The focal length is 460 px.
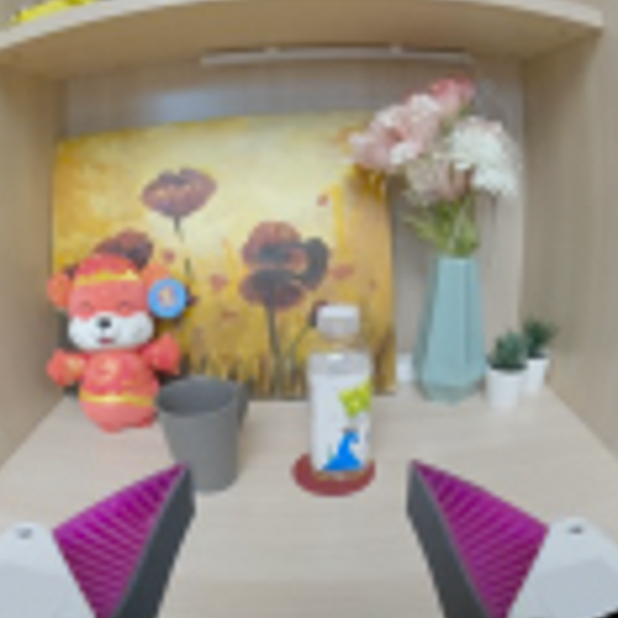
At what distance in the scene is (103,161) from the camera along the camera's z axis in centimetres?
61.7

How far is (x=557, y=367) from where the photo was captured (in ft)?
1.989

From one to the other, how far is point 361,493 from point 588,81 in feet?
1.810

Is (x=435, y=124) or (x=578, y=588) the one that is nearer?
(x=578, y=588)

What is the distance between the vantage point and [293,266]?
2.054ft

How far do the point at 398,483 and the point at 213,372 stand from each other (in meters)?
0.304

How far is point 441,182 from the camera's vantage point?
530 millimetres

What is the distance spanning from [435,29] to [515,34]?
0.352 ft

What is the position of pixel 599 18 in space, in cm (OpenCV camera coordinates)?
(34.4, -33.1, 37.1)

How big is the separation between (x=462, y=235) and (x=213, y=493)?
1.375ft

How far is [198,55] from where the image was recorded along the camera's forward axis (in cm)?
59.5

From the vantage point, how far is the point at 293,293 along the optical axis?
62.9 cm

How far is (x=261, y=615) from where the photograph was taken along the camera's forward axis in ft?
0.984

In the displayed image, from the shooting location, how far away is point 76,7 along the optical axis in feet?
1.317

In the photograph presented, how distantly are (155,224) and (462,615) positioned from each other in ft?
2.047

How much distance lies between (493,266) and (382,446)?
36.7cm

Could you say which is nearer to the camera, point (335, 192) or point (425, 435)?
point (425, 435)

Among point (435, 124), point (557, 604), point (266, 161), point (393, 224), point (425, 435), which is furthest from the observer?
point (393, 224)

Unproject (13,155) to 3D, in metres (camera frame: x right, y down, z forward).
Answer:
(-0.395, -0.202, 0.500)

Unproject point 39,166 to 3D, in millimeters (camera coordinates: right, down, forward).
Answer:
(-397, -208, 576)

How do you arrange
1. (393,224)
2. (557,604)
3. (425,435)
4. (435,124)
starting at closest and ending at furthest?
(557,604), (435,124), (425,435), (393,224)

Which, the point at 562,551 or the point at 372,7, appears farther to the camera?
the point at 372,7

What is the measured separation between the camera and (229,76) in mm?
627
